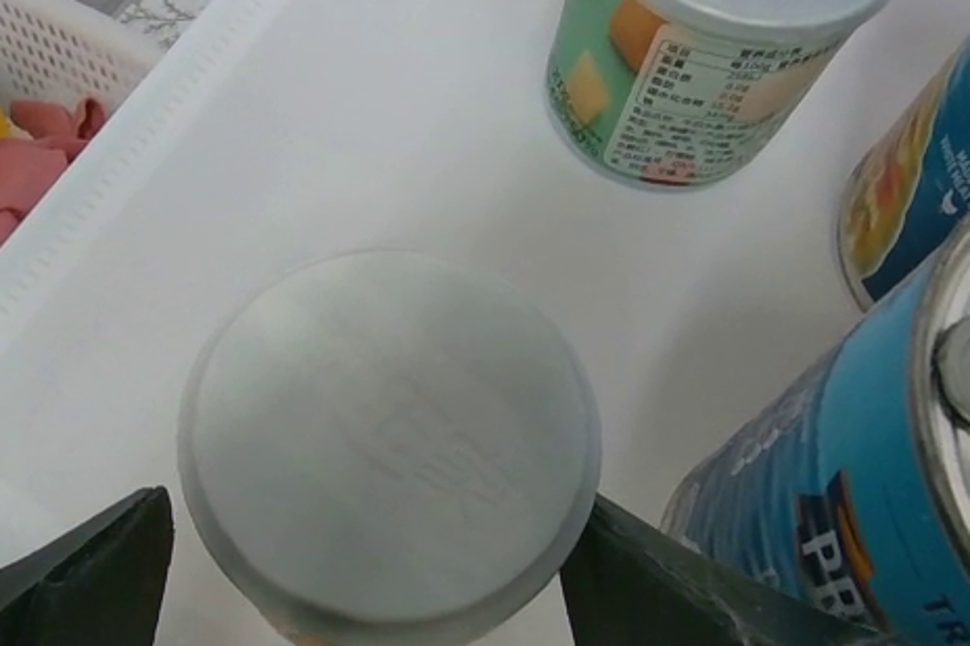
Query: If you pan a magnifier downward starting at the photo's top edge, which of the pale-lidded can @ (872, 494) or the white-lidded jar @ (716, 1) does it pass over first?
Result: the white-lidded jar
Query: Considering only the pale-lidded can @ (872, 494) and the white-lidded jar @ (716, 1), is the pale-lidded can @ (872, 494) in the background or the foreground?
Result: the foreground
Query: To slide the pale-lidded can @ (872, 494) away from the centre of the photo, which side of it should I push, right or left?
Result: left
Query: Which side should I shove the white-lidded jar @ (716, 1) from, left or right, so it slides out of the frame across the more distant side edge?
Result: right
